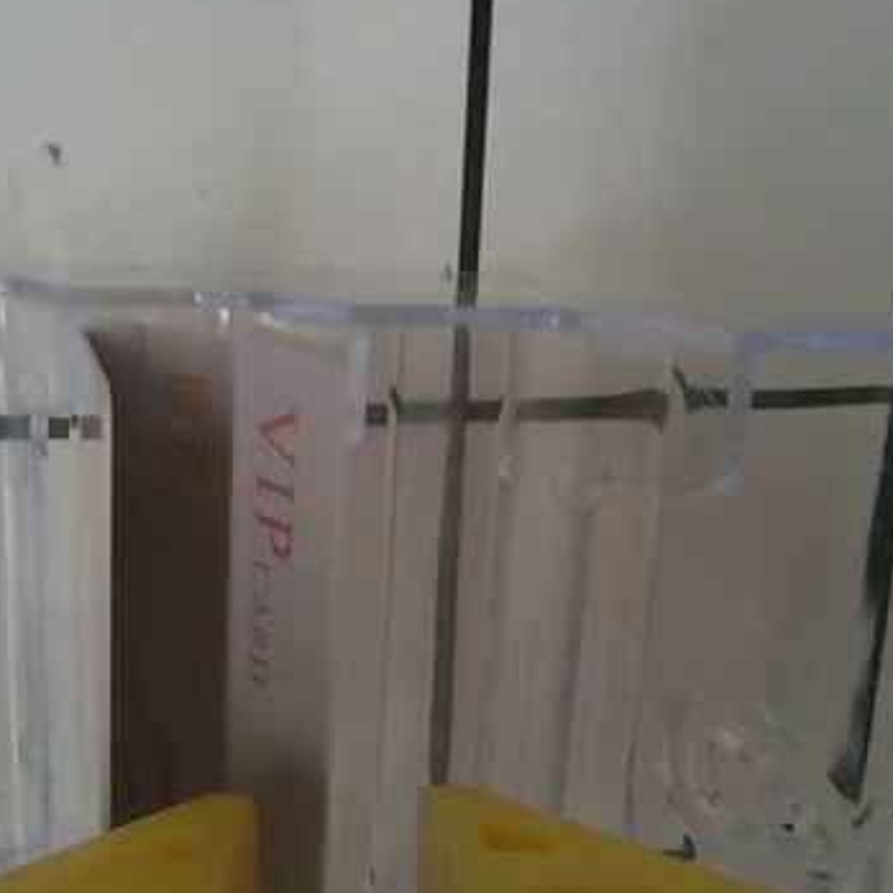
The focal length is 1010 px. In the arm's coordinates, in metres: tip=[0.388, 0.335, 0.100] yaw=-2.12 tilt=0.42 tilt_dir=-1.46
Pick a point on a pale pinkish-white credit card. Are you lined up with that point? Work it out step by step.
Pale pinkish-white credit card: pixel (287, 582)
Going straight down, the gripper lands at: (309, 798)
Error right in the image ≈ -0.001 m
Error up in the image ≈ 0.021 m
Image right, in the arm's axes = (cos(yaw), sin(yaw)) = (cos(-2.12), sin(-2.12)) = (-0.522, -0.853)
Image up, in the arm's axes = (-sin(yaw), cos(yaw)) = (0.853, -0.522)
Move = error right × image right + error up × image up = -0.001 × (-0.522, -0.853) + 0.021 × (0.853, -0.522) = (0.018, -0.010) m
Target = tip + move = (0.388, 0.335) + (0.018, -0.010) = (0.406, 0.325) m
Length of the move = √(0.018² + (-0.010)²) = 0.021 m
Lined up (within 0.02 m)? 0.021 ≥ 0.02, so no
